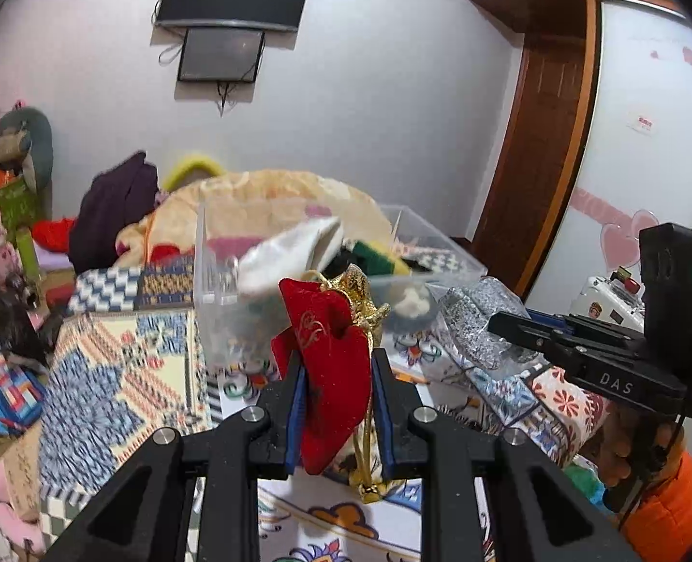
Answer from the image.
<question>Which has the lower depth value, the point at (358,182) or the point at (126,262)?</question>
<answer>The point at (126,262) is closer to the camera.</answer>
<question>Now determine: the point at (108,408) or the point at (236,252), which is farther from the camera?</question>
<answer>The point at (236,252), it's more distant.</answer>
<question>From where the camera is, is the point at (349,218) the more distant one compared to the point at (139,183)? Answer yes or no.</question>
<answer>No.</answer>
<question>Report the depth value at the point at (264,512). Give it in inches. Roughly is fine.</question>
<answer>About 5 in.</answer>
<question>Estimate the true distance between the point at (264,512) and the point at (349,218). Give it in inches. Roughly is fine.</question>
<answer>About 12 in.</answer>
